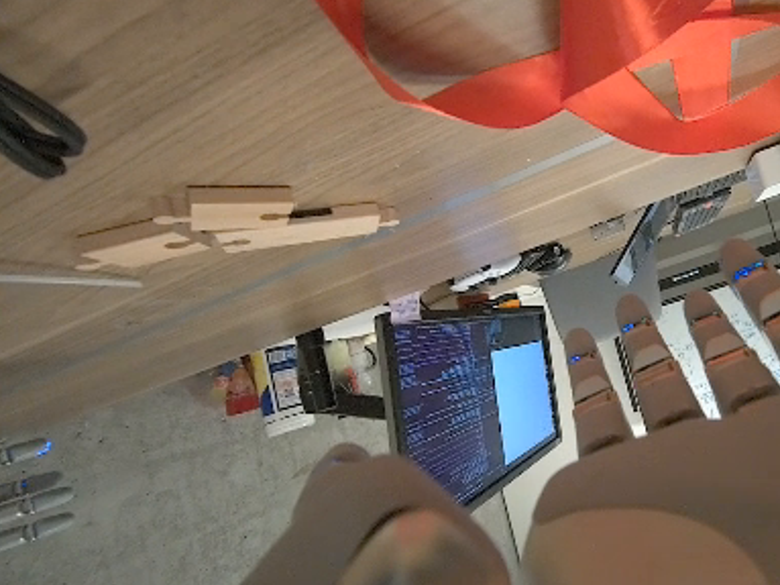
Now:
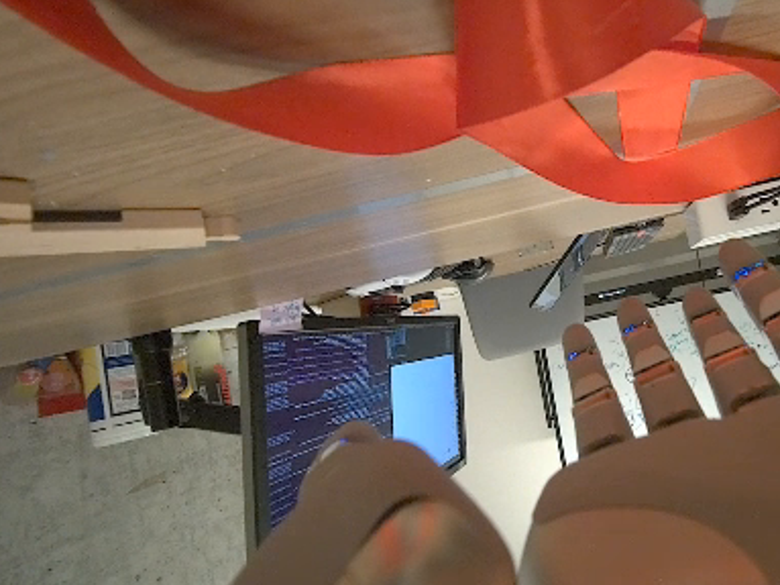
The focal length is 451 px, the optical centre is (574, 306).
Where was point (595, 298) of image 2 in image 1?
[669, 282]
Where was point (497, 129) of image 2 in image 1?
[585, 103]
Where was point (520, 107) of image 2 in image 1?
[608, 73]
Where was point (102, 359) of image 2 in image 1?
[268, 365]
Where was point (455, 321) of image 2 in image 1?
[540, 310]
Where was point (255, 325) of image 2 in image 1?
[387, 316]
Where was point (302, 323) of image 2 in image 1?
[420, 314]
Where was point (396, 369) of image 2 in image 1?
[495, 354]
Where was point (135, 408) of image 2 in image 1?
[296, 403]
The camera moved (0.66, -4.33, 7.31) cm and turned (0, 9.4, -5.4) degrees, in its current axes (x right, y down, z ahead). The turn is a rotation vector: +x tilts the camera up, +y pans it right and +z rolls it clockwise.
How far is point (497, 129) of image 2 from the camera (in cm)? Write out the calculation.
In image 1: (585, 103)
Lens distortion: small, but non-square pixels can throw off triangulation
Estimated depth ≈ 21.2 cm
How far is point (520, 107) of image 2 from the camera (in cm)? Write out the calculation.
In image 1: (608, 73)
Lens distortion: small, but non-square pixels can throw off triangulation
Estimated depth ≈ 13.2 cm
